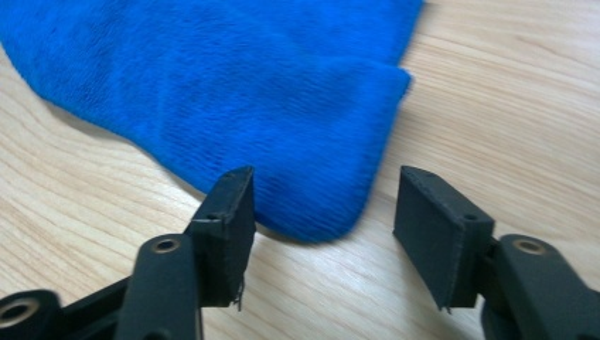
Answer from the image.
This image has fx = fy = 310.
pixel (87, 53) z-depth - 15.5 cm
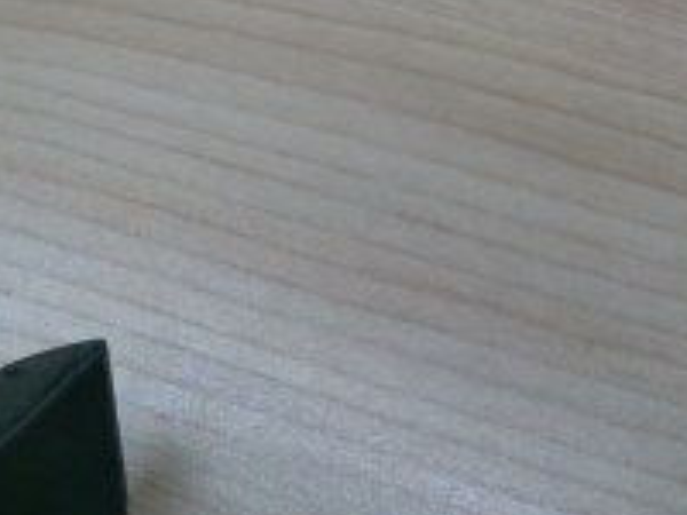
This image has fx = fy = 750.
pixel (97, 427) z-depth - 7.6 cm
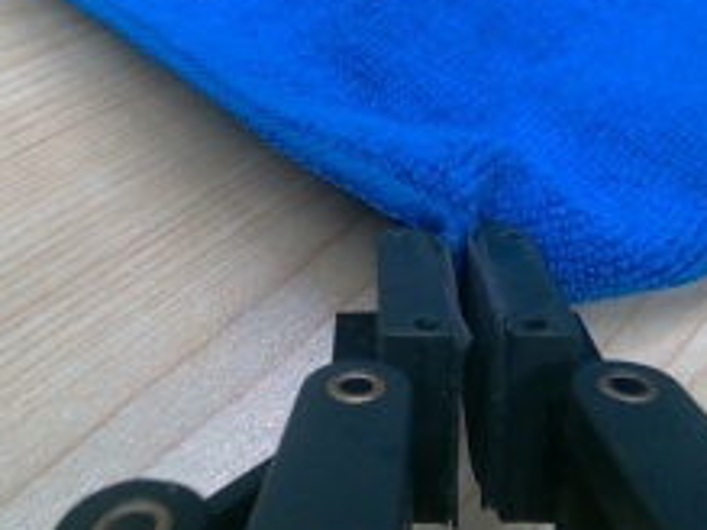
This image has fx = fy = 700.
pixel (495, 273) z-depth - 8.6 cm
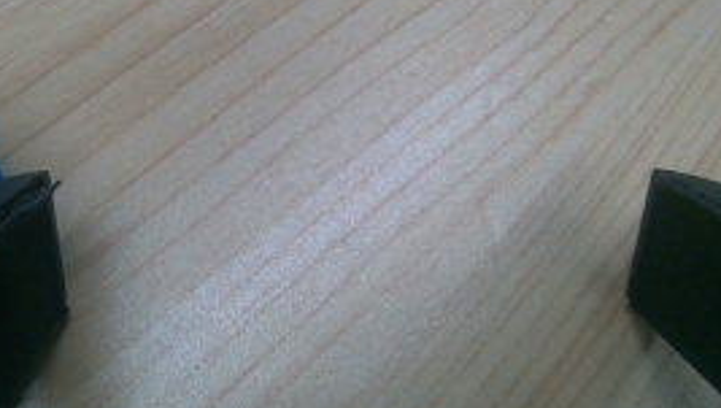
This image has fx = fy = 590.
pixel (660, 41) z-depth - 12.6 cm
